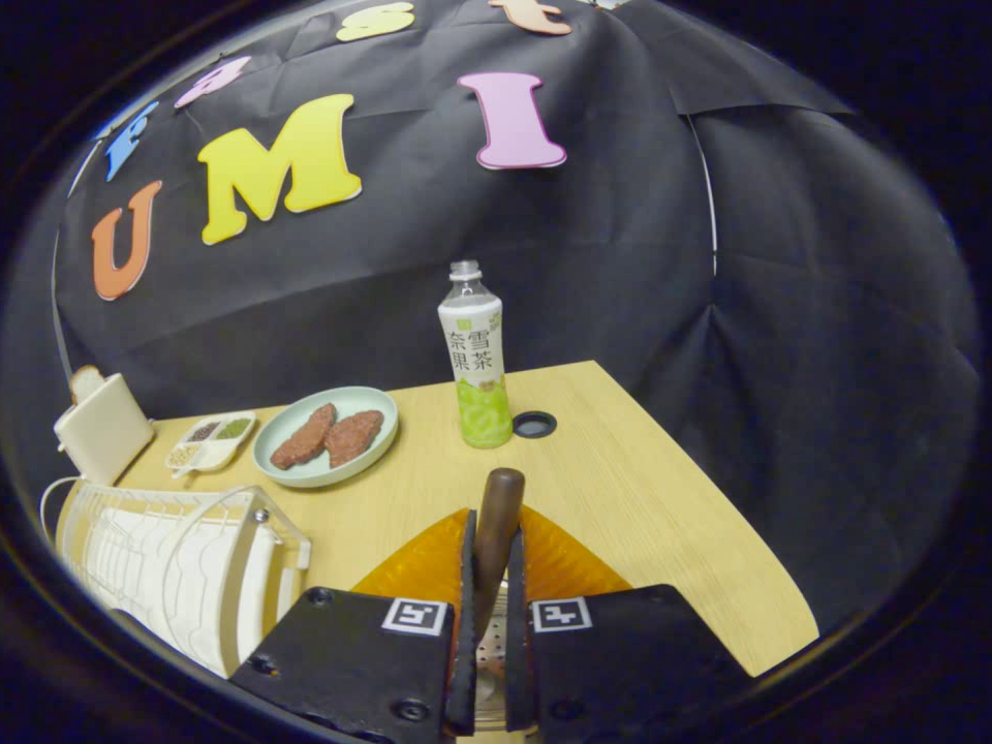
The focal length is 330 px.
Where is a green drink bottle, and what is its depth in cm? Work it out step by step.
Location: (475, 361)
Opposite edges: (449, 356), (503, 351)
Size in pixels = sqrt((503 - 449)**2 + (356 - 351)**2) = 54 px
Physical size ~ 4.6 cm
Distance from the camera = focal length * physical size / size in pixels = 330 * 4.6 / 54 = 28.1 cm
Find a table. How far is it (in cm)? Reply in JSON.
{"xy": [649, 496], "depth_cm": 25.1}
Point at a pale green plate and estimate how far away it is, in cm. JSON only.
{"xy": [277, 455], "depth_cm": 32.3}
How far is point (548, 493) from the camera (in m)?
0.275
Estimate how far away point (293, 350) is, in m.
0.506
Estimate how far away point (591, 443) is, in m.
0.334
